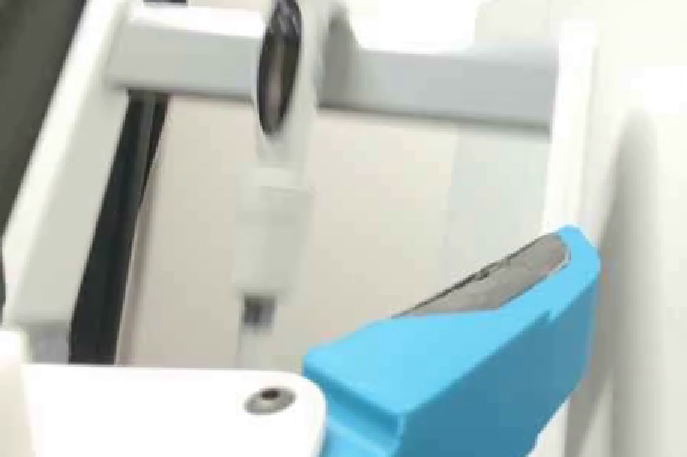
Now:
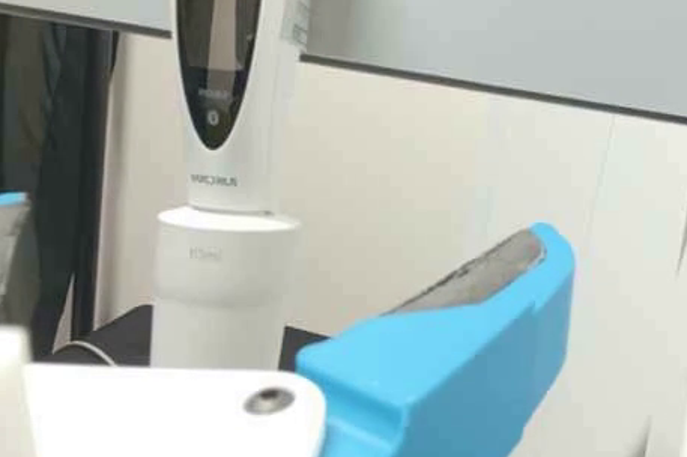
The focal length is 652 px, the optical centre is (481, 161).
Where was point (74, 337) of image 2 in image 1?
hidden
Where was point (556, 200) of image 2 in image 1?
[494, 236]
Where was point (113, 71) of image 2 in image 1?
[139, 203]
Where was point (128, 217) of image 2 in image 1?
[139, 336]
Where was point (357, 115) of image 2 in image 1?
[351, 232]
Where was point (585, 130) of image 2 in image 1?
[509, 182]
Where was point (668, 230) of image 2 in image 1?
hidden
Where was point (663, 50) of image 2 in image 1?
[517, 95]
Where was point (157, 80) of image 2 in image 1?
[177, 209]
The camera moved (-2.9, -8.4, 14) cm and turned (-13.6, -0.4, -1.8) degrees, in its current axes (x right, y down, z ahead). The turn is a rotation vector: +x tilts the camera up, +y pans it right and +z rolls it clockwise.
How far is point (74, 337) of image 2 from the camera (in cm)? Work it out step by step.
Same point in image 1: hidden, so can't triangulate
Estimated depth ≈ 111.8 cm
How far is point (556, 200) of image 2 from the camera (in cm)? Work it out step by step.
Same point in image 1: (494, 236)
Lens distortion: small
With the camera's turn undone = (494, 236) rotated by (13.6, 0.4, 1.8) degrees = (499, 81)
Parallax in y = 81 - 200 = -119 px
Pixels from centre = 81 - 161 = -80 px
Depth = (focal length * move down - pixels from centre * move ahead) / parallax = (652 * (-8.4) - (-80) * 14) / (-119) = (-5476.8 - (-1120)) / (-119) = -4356.8 / (-119) = 36.6 cm
